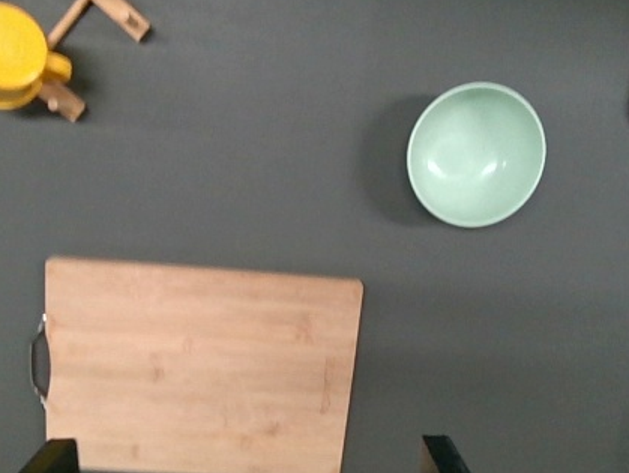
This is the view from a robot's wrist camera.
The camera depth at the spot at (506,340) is 66.1 centimetres.
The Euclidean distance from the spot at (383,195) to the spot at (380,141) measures 5.6 centimetres.
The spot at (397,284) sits 63.6 centimetres from the camera.
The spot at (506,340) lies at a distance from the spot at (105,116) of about 49.3 centimetres.
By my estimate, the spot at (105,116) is 57.3 centimetres from the camera.
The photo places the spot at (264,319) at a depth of 61.5 centimetres.
